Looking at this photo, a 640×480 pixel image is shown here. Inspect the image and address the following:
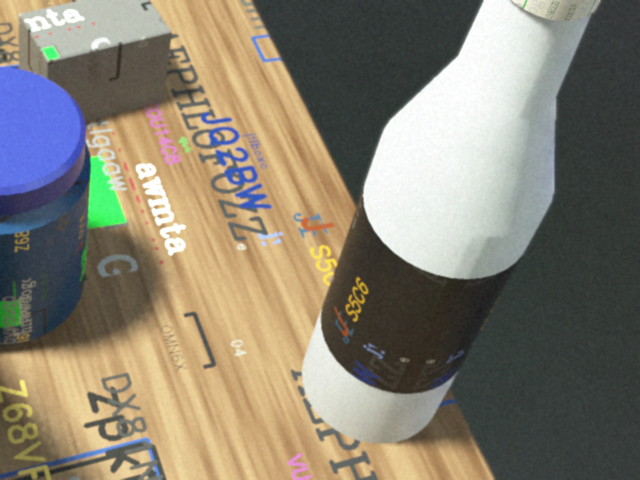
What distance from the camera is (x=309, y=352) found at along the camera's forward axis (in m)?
0.464

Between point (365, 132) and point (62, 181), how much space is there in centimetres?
106.8

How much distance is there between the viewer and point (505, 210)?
0.354 meters

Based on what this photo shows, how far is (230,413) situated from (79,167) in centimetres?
12.0

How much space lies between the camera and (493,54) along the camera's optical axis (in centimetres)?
32.4

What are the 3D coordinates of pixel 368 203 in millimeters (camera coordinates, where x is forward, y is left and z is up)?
(383, -16, 12)

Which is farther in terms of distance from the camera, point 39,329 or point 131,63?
point 131,63

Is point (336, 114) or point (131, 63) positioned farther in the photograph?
point (336, 114)

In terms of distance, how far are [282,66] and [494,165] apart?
0.871 feet

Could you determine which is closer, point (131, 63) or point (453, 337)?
point (453, 337)

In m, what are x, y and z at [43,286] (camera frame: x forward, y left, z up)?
(0.430, 0.105, -0.018)

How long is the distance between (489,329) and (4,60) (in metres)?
0.837

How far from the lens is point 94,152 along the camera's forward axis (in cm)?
52.9

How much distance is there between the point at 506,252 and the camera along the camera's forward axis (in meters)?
0.370

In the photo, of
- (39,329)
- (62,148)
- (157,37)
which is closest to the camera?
(62,148)

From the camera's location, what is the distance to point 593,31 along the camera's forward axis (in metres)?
1.672

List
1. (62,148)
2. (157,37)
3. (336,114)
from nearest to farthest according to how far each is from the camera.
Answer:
(62,148)
(157,37)
(336,114)

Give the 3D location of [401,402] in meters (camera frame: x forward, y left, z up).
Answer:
(0.438, -0.031, -0.063)

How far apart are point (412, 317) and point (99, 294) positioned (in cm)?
15.3

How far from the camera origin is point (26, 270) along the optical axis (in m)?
0.417

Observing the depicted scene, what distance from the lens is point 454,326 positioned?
0.399 meters

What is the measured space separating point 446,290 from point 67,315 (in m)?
0.168

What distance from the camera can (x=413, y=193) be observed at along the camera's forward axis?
35.7 centimetres
